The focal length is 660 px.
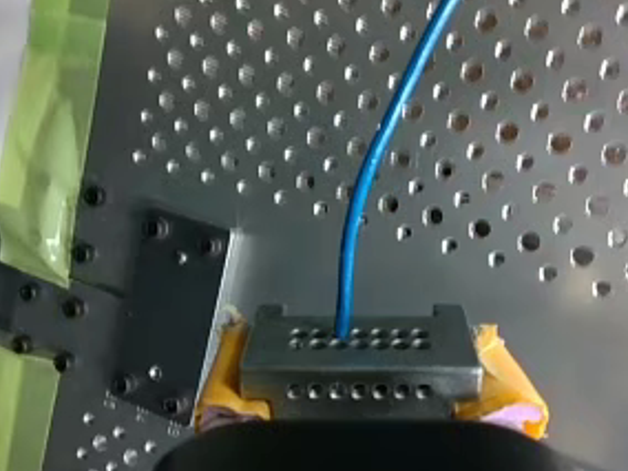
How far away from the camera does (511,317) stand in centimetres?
26.1

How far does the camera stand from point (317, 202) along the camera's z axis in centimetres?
29.4

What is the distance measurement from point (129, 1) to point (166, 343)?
0.17m

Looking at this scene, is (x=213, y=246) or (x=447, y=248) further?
(x=213, y=246)

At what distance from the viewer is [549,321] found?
10.06 inches

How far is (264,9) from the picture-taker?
301mm

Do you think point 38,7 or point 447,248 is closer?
point 447,248

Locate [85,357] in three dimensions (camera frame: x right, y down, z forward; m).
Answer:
(-0.118, 0.063, 0.351)

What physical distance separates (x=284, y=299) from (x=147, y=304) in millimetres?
74

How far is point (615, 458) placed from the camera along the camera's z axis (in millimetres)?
247

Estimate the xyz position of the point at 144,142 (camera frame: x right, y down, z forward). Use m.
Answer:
(-0.082, -0.045, 0.331)

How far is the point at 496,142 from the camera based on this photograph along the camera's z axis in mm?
261

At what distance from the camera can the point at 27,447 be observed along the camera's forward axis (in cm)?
37.0

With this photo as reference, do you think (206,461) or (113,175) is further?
(113,175)

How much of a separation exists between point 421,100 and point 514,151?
0.04 metres

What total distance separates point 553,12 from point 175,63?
0.566 feet

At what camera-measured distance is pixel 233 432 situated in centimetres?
8.3

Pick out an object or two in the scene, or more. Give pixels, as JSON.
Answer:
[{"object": "blue cable", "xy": [370, 173]}]
